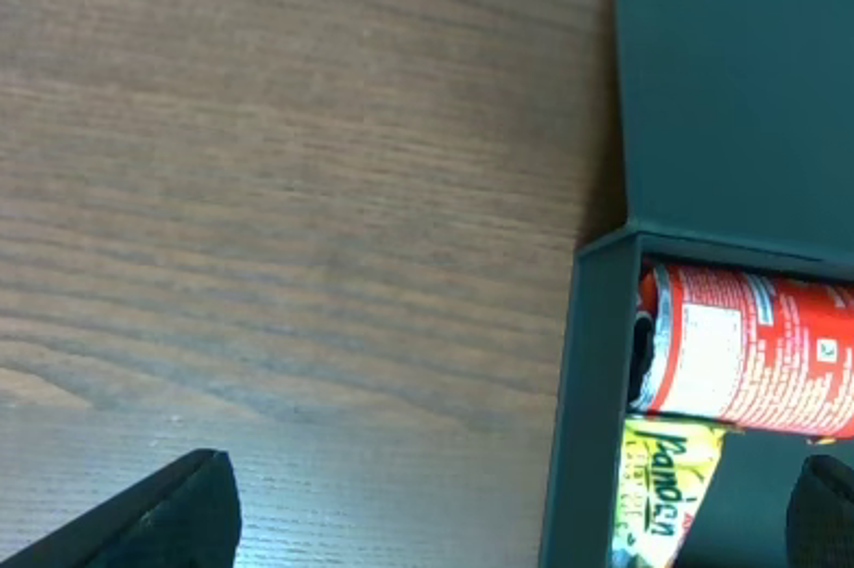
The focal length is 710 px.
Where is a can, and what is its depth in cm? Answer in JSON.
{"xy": [767, 357], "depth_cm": 27.2}
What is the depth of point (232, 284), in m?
0.315
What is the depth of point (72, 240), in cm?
30.7
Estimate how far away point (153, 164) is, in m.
0.316
